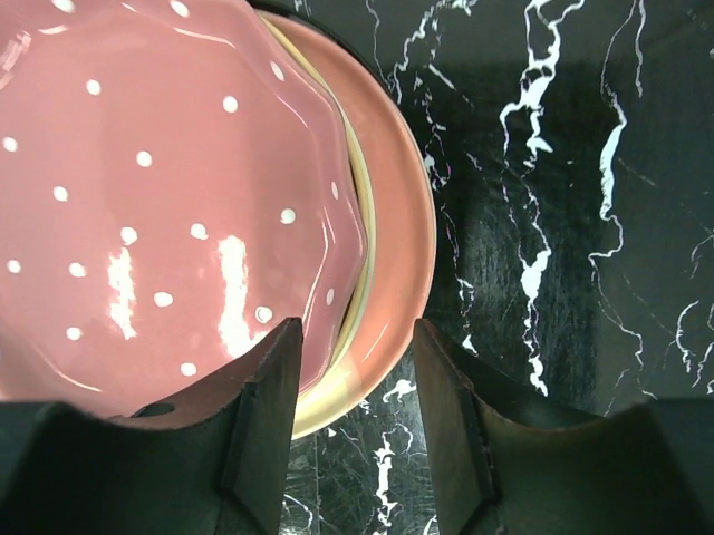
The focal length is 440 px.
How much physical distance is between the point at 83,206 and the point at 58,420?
0.181 m

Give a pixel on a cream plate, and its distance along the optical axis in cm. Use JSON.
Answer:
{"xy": [363, 282], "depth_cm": 16.8}

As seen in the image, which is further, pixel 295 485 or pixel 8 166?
pixel 295 485

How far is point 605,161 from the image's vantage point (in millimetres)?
226

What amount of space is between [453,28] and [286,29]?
0.091m

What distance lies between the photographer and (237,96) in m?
0.167

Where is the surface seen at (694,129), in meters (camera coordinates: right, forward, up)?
(0.168, 0.218, 0.072)

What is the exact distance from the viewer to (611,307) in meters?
0.238

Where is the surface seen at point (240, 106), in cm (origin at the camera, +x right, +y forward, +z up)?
(-4.7, 16.8, 6.4)

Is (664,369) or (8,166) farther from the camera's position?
(664,369)

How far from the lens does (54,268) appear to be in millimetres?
192

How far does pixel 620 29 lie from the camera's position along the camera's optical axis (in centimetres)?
21.4

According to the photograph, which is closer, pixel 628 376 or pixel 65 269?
pixel 65 269

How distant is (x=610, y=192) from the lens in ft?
0.749

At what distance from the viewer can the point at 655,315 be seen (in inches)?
9.31

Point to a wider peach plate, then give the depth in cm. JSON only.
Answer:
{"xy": [396, 223], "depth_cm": 19.6}

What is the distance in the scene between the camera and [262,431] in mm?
92

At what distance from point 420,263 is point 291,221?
0.061m

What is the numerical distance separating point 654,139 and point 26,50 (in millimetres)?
287
